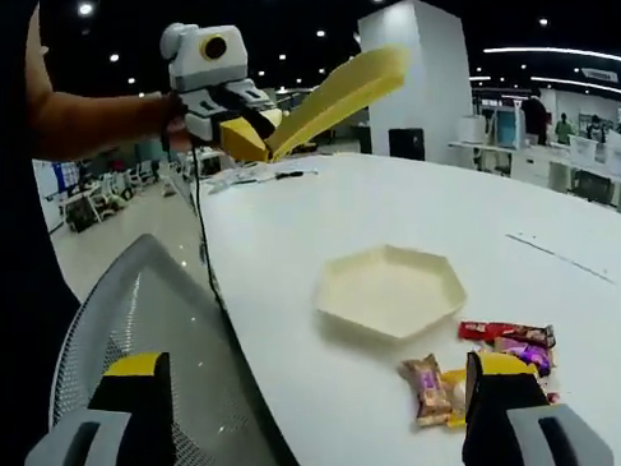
Which of the tray at 389,291 and point 416,27 is the camera farther from? -> Point 416,27 lies farther out.
How much distance separates the camera from point 524,347? Use cm. Round it. -> 21 cm from the camera.
Which is nearer to us in this shot, point 520,238 or point 242,421? -> I'd say point 242,421.
From where this photo was taken, how far away is point 506,143? Use cm. Round it. -> Point 506,143 sits about 193 cm away.
